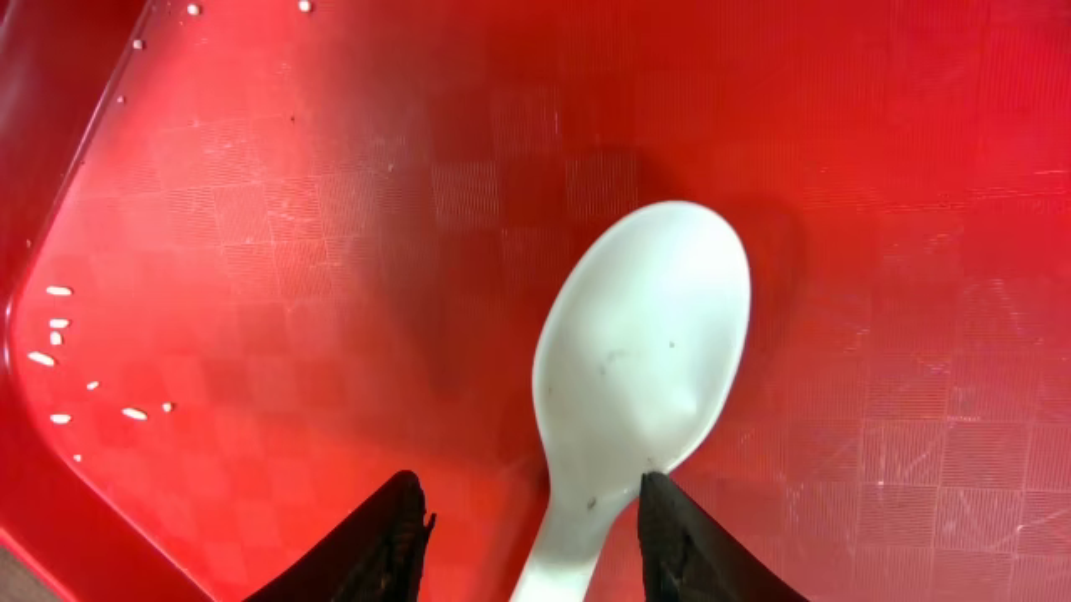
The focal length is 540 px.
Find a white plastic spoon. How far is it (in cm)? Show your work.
Position in the image: (645, 328)
Edge pixels: (533, 379), (705, 436)
Apparent size = sqrt((705 - 533)**2 + (436 - 379)**2) = 181 px
True size ~ 3.2 cm
Distance = focal length * true size / apparent size = 540 * 3.2 / 181 = 9.5 cm
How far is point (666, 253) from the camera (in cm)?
9.1
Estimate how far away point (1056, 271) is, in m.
0.083
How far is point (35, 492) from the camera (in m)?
0.136
